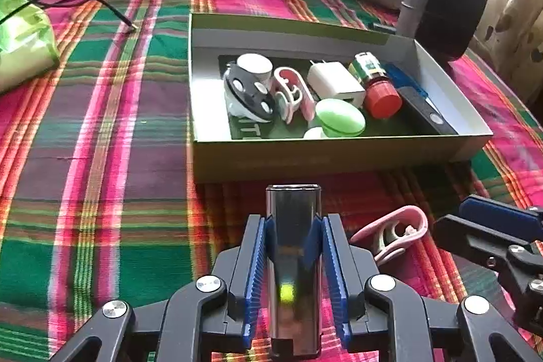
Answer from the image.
Suppose a fan blew on the red cap located at (x=382, y=100) from the side that faces the centre of the picture. Which way would it get pushed, right or left?

right

Which way should the camera turn, left or right, for the red cap located at (x=382, y=100) to still be visible after whatever is at the centre of the current view has left the frame?

right

A rangefinder aimed at the red cap located at (x=382, y=100) accidentally measured the pink clip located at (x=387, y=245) instead. Is the resulting reading for the red cap located at (x=382, y=100) too low or too high?

too low

Suppose you list the objects from nearest to farthest relative to the camera. Is the pink clip listed earlier than the red cap located at (x=382, y=100)?

yes

